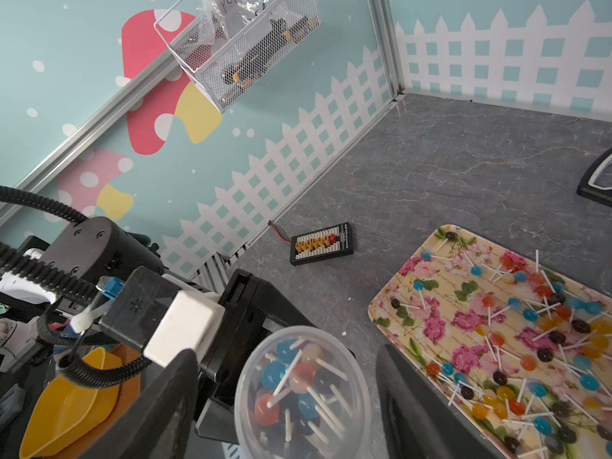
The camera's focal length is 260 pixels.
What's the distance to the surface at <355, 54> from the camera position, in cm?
About 71.5 centimetres from the camera.

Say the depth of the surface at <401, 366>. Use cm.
That's 8.7 centimetres.

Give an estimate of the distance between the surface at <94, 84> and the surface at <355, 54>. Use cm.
It comes to 63.1 centimetres.

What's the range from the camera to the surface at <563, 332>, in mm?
The camera is 351 millimetres from the surface at <563, 332>.

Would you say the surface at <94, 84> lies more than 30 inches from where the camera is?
nope

